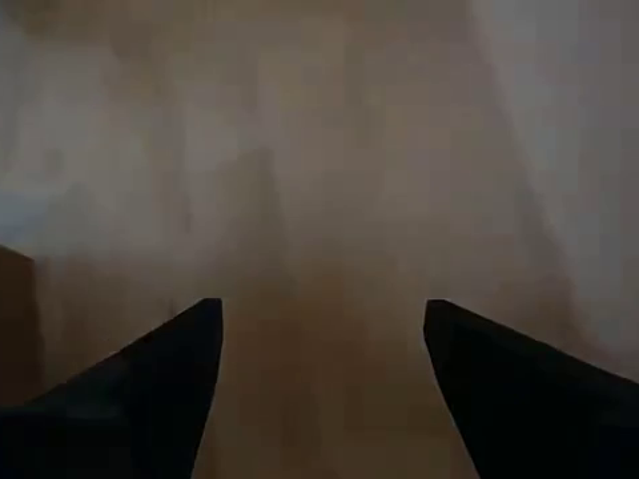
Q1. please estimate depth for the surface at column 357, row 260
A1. 16.0cm

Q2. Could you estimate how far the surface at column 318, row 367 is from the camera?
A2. 15.6cm

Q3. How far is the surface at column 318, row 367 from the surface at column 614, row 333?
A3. 9.0cm

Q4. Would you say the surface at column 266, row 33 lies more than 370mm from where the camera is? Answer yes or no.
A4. no

